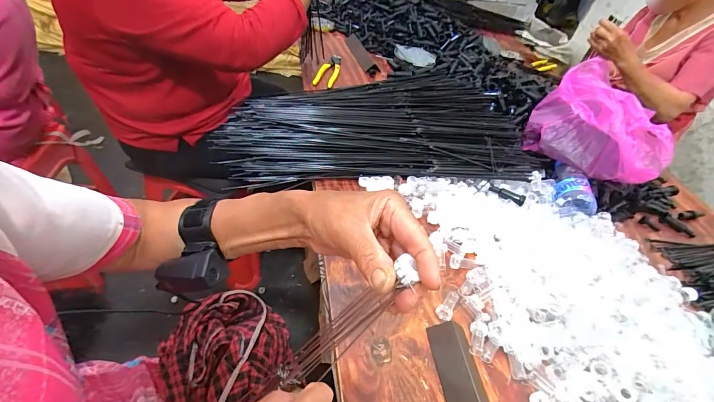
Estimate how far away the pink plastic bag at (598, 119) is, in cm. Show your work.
Edge pixels: (557, 85), (658, 177)
Actual span across the line of sight ≈ 28.3 cm
Span in the image = √((658 - 557)² + (177 - 85)²) = 137 px
Focal length ≈ 340 px
Distance = focal length × actual span / span in the image = 340 × 28.3 / 137 = 70.2 cm
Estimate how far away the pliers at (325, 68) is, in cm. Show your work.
Edge pixels: (332, 55), (316, 85)
Actual span across the line of sight ≈ 9.1 cm
Span in the image = √((332 - 316)² + (85 - 55)²) = 34 px
Distance = focal length × actual span / span in the image = 340 × 9.1 / 34 = 91.0 cm
